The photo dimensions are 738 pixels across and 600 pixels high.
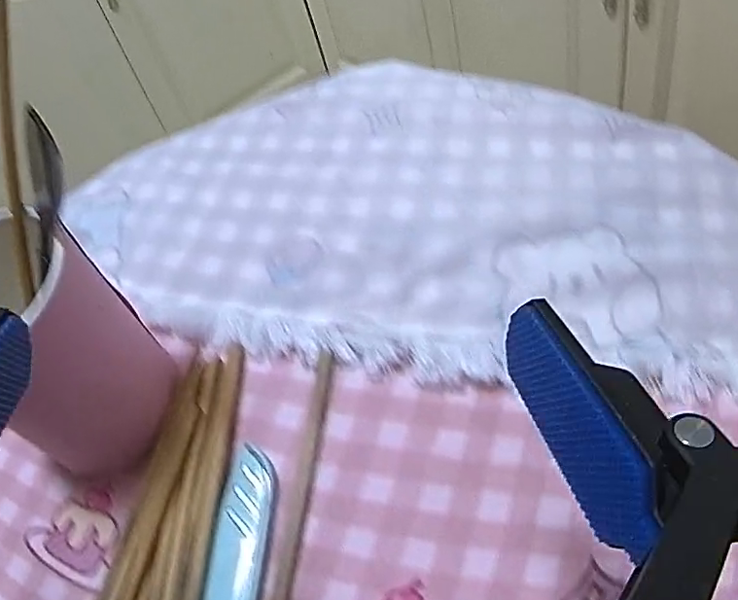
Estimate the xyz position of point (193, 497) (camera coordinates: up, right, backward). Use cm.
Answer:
(-9.1, -7.3, -25.0)

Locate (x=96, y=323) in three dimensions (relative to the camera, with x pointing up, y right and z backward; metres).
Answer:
(-0.013, -0.104, -0.218)

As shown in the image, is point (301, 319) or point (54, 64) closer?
point (301, 319)

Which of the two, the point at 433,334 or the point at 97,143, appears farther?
the point at 97,143

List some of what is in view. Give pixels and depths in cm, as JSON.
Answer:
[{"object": "pale blue flat utensil", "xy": [232, 592], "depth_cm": 22.2}, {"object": "loose wooden chopsticks", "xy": [159, 534], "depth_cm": 24.4}, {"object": "pink checked tablecloth", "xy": [461, 514], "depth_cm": 23.2}]

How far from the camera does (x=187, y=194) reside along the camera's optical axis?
0.361 metres

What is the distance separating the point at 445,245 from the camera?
0.992 ft

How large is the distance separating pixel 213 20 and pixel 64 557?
3.824 ft

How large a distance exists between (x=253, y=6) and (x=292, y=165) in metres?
1.013

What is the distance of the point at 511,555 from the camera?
0.218m

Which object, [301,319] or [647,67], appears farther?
[647,67]

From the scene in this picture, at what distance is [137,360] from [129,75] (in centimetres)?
104.4

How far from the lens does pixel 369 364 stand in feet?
0.894

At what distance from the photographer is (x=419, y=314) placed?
0.283 metres

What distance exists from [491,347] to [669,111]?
2.030 feet

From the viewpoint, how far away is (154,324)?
307mm

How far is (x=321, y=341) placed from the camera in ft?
0.929

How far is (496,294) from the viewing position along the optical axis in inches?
11.04
